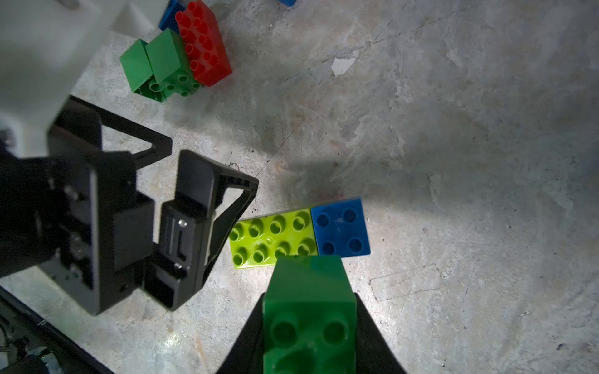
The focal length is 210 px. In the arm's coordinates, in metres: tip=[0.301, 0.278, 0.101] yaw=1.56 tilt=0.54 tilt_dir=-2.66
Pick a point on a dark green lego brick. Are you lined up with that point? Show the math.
Dark green lego brick: pixel (307, 291)
Going straight down, the gripper lands at: (306, 304)
Offset right in the image ~ 0.006 m
Offset up in the image ~ 0.014 m
Image right, in the arm's axes = (cos(yaw), sin(yaw)) = (cos(1.56), sin(1.56)) = (0.011, 1.000)
Image up, in the arm's axes = (-sin(yaw), cos(yaw)) = (-1.000, 0.011)
Move = offset right * image right + offset up * image up = 0.006 * (0.011, 1.000) + 0.014 * (-1.000, 0.011) = (-0.014, 0.006) m
Goal = tip + move = (0.301, 0.278) + (-0.014, 0.006) = (0.287, 0.284) m
Length of the move = sqrt((-0.014)**2 + 0.006**2) = 0.015 m
Lined up (within 0.02 m)? 0.015 < 0.02, so yes
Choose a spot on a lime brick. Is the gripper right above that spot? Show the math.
Lime brick: pixel (272, 238)
Going straight down, the gripper lands at: (306, 304)
Offset right in the image ~ -0.036 m
Offset up in the image ~ 0.016 m
Image right, in the arm's axes = (cos(yaw), sin(yaw)) = (cos(1.56), sin(1.56)) = (0.011, 1.000)
Image up, in the arm's axes = (-sin(yaw), cos(yaw)) = (-1.000, 0.011)
Move = offset right * image right + offset up * image up = -0.036 * (0.011, 1.000) + 0.016 * (-1.000, 0.011) = (-0.016, -0.036) m
Goal = tip + move = (0.301, 0.278) + (-0.016, -0.036) = (0.285, 0.242) m
Length of the move = sqrt((-0.016)**2 + (-0.036)**2) = 0.039 m
Lined up (within 0.02 m)? 0.039 >= 0.02, so no
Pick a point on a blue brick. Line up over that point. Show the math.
Blue brick: pixel (340, 228)
Going straight down, the gripper lands at: (306, 304)
Offset right in the image ~ 0.011 m
Offset up in the image ~ 0.026 m
Image right, in the arm's axes = (cos(yaw), sin(yaw)) = (cos(1.56), sin(1.56)) = (0.011, 1.000)
Image up, in the arm's axes = (-sin(yaw), cos(yaw)) = (-1.000, 0.011)
Move = offset right * image right + offset up * image up = 0.011 * (0.011, 1.000) + 0.026 * (-1.000, 0.011) = (-0.026, 0.011) m
Goal = tip + move = (0.301, 0.278) + (-0.026, 0.011) = (0.275, 0.289) m
Length of the move = sqrt((-0.026)**2 + 0.011**2) = 0.028 m
Lined up before moving (within 0.02 m)? 0.028 >= 0.02, so no
